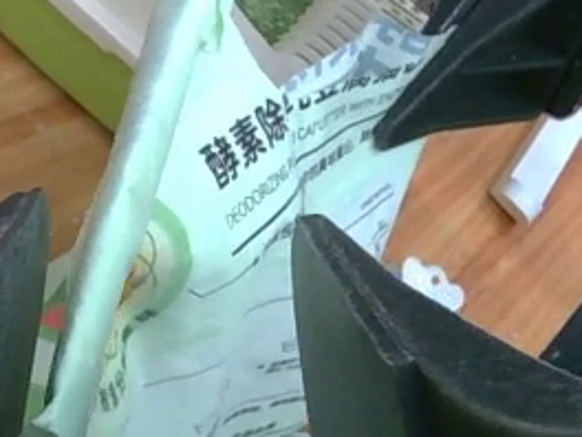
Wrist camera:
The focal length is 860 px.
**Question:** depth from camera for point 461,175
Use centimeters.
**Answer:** Maybe 61.6 cm.

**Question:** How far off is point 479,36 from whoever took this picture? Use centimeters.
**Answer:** Around 29.2 cm.

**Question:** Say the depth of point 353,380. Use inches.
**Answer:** It's about 3.8 in away.

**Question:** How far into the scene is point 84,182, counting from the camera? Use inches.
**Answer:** About 16.8 in from the camera.

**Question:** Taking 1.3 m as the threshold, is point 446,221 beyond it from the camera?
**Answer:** No

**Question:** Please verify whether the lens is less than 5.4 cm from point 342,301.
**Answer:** No

